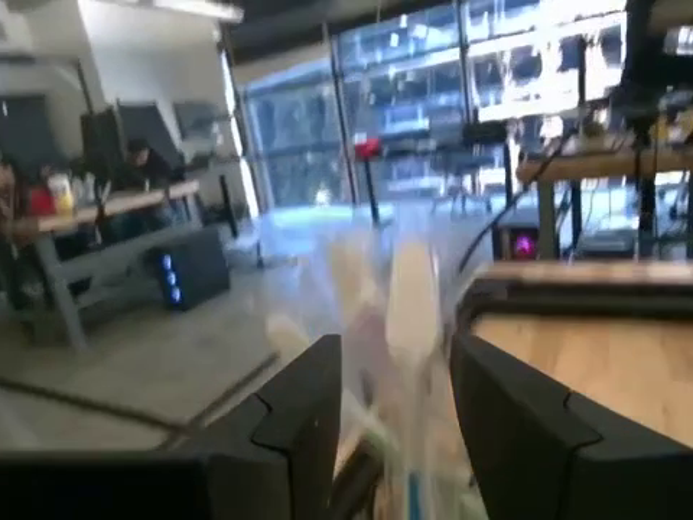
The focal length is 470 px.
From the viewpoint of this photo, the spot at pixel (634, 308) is 0.47 m away.
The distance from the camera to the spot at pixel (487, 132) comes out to 3.65 m.
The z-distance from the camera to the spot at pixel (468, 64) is 4.00 m.
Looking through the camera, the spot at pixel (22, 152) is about 3.71 m away.
